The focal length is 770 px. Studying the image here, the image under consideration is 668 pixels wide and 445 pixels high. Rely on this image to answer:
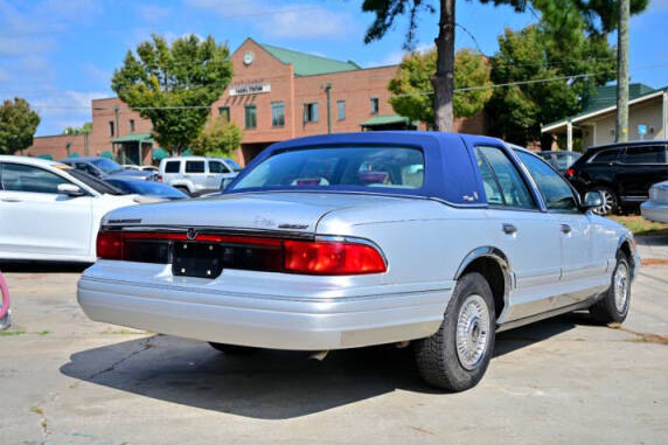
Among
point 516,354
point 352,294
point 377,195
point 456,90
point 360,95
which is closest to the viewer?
point 352,294

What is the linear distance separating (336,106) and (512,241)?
49.4 meters

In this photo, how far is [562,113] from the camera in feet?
153

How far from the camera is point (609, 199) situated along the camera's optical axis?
56.3ft

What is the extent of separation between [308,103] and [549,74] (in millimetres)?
17192

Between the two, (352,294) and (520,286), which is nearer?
(352,294)

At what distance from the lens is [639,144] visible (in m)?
16.6

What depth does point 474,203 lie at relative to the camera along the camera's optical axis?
4.68m

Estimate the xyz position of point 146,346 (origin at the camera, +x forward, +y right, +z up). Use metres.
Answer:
(6.03, -1.46, -0.97)

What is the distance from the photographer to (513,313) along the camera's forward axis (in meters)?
5.01

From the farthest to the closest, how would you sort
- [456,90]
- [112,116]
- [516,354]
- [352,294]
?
[112,116], [456,90], [516,354], [352,294]

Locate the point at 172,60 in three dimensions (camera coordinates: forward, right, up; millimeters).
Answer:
(46252, -9682, 9719)

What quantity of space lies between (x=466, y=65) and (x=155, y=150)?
90.6ft

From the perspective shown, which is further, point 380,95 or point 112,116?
point 112,116

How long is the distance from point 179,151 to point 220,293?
46.9 m

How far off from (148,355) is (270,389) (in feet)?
4.51

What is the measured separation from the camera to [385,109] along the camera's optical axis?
51.4 m

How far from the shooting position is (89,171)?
26434 mm

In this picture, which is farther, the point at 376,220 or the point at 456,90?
the point at 456,90

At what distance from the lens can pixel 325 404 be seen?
14.4 ft

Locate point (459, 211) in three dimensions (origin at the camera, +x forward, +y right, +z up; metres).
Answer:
(4.49, 0.73, 0.06)

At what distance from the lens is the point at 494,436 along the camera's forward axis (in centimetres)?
384

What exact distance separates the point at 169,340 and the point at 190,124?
137 feet
